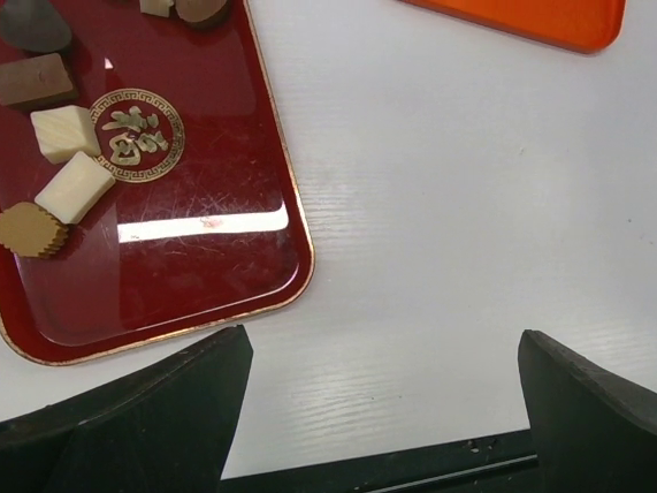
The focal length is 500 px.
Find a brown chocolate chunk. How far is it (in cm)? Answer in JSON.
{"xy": [33, 85], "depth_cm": 26.4}
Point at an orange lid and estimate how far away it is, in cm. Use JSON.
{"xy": [572, 23], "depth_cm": 35.7}
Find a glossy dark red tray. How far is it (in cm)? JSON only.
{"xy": [185, 256], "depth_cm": 29.5}
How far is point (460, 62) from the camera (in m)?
0.340
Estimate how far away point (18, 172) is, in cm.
27.4
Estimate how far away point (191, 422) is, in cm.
10.9
